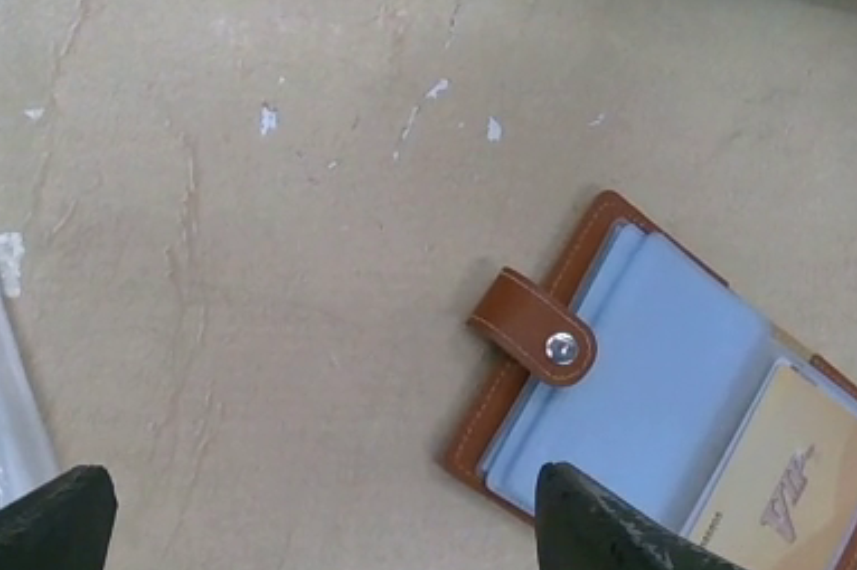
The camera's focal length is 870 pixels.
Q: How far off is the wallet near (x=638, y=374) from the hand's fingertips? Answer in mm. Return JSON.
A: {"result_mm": 157}
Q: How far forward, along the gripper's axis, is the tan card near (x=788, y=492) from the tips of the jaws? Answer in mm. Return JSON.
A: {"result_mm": 77}
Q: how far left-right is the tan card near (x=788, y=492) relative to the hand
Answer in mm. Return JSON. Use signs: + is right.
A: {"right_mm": 151}
